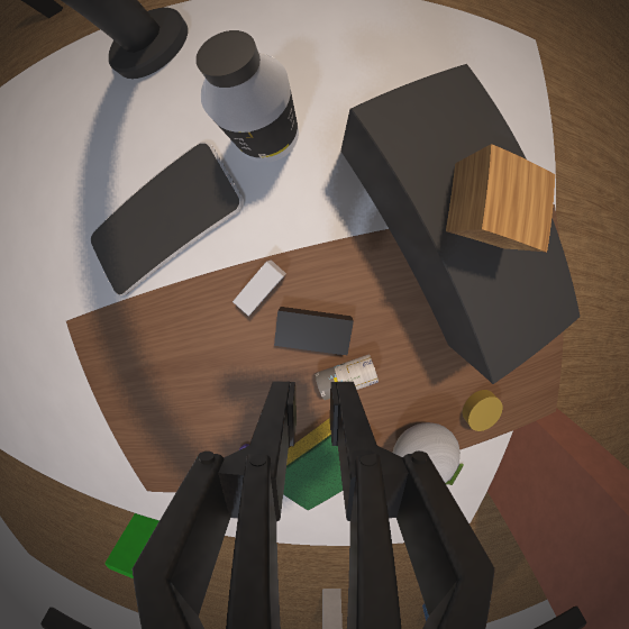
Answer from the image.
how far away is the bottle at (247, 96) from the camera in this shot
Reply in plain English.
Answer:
The bottle at (247, 96) lies at roughly 12.6 cm from the camera.
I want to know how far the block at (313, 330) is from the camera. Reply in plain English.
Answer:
The block at (313, 330) has a depth from the camera of 24.4 cm.
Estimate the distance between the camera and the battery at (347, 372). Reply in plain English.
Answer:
From the look of it, the battery at (347, 372) is 24.6 cm from the camera.
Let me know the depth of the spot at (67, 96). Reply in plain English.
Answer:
The spot at (67, 96) is at a depth of 20.3 cm.
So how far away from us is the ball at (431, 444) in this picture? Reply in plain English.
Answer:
Looking through the camera, the ball at (431, 444) is about 23.1 cm away.
